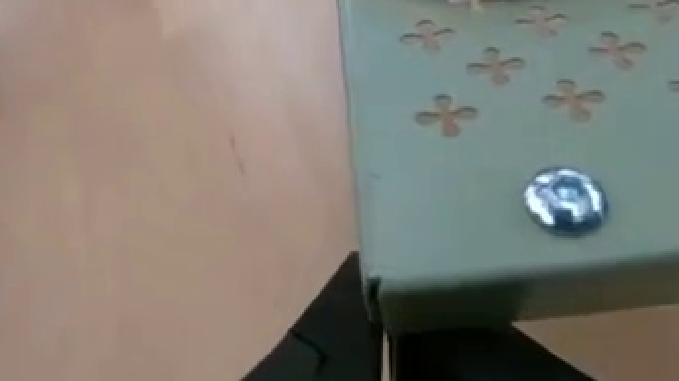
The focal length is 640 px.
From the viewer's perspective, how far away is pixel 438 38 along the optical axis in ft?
0.325

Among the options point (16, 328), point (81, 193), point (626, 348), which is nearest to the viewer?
point (626, 348)

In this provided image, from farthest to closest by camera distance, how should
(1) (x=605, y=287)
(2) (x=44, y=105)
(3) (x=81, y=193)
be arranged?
(2) (x=44, y=105) → (3) (x=81, y=193) → (1) (x=605, y=287)

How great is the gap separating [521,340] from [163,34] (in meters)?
0.268

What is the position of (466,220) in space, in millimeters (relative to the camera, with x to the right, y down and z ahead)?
(16, 4, 79)

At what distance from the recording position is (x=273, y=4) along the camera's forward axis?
30.5 centimetres

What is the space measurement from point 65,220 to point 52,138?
0.048m

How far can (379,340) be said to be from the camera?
0.246 feet

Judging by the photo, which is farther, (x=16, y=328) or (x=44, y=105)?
(x=44, y=105)

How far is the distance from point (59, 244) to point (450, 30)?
190mm

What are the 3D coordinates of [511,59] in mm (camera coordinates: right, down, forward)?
(25, -19, 94)

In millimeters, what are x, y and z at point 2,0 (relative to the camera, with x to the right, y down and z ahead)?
(-182, -103, 337)

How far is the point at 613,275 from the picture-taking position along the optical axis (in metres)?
0.075

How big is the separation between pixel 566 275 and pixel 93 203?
0.693 feet

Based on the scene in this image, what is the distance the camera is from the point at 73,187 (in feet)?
0.829

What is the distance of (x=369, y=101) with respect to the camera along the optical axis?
92mm

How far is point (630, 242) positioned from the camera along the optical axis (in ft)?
0.246

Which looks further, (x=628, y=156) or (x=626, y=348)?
(x=626, y=348)

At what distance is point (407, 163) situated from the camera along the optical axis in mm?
85

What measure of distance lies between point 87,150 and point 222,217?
0.073 m

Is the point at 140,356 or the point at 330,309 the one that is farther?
the point at 140,356

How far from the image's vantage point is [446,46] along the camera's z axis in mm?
97
